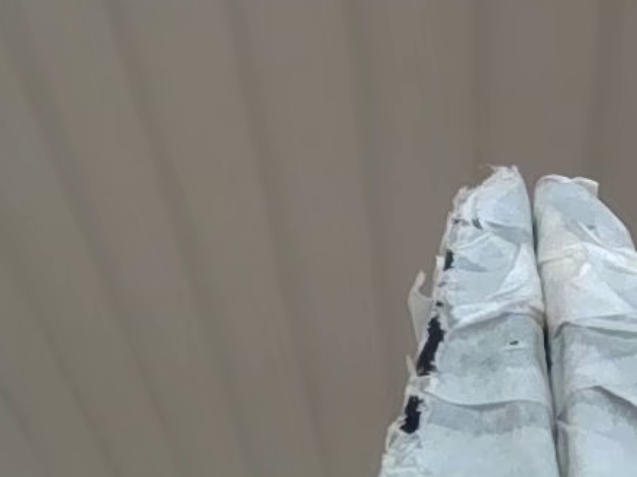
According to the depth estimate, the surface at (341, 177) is 39 cm from the camera.
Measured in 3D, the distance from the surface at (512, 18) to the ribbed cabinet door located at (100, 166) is 19 cm.
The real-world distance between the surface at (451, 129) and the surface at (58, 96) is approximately 16 cm.
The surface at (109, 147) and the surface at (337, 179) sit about 9 cm from each other.
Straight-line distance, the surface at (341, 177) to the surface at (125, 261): 12 cm.
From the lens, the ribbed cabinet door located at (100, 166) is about 41 cm away.
